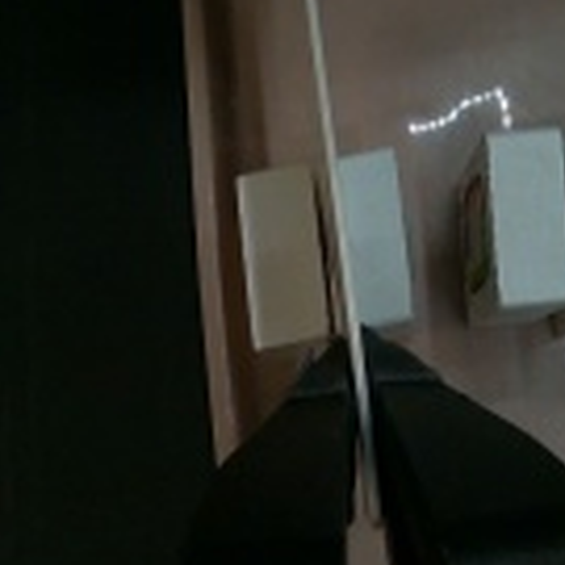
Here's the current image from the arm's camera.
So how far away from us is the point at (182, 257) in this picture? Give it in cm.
roughly 21.9 cm
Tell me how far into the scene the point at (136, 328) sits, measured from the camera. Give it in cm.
roughly 21.6 cm
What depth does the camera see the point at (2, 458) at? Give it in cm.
roughly 21.3 cm
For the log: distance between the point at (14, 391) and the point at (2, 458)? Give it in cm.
roughly 1.6 cm
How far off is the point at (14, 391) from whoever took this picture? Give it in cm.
roughly 21.7 cm
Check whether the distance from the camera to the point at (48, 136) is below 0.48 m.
yes
